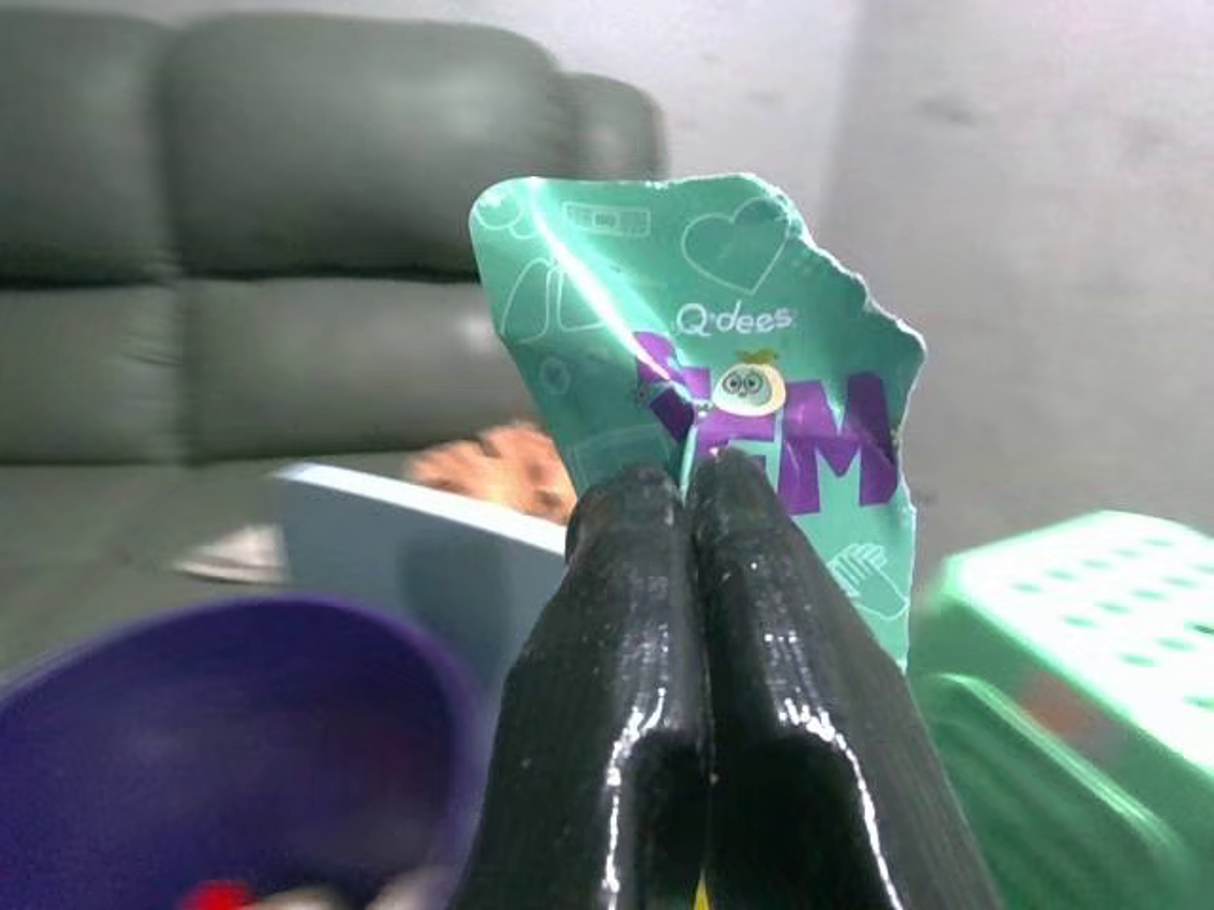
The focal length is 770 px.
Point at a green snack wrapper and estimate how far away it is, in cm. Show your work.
Position in the image: (676, 321)
Edges: (471, 227), (898, 459)
Size in the image = √((898 − 471)² + (459 − 227)²) = 486 px
Actual size ≈ 8.0 cm
Depth = focal length × actual size ÷ size in the image = 770 × 8.0 ÷ 486 = 12.7 cm
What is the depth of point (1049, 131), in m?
0.89
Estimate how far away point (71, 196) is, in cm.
94.7
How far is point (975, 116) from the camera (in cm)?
100.1
